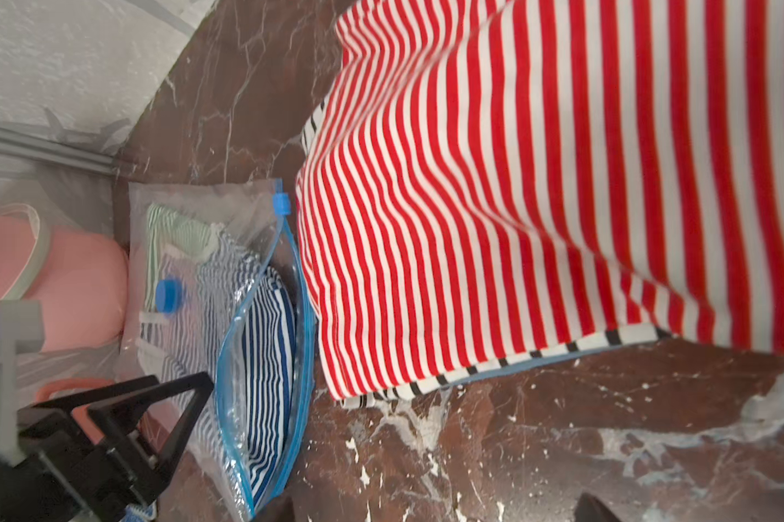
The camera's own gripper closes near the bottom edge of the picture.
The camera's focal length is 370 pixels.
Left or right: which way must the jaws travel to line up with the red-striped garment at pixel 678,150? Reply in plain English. To grasp the red-striped garment at pixel 678,150, the jaws have to slide right.
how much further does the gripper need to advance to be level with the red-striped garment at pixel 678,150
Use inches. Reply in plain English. The approach-axis offset between the TCP and the red-striped garment at pixel 678,150 is 2.7in.
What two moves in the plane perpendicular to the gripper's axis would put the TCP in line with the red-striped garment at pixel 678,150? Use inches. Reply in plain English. The sideways and vertical offset from the gripper's axis to the red-striped garment at pixel 678,150 is 3.2in to the right and 3.0in up.
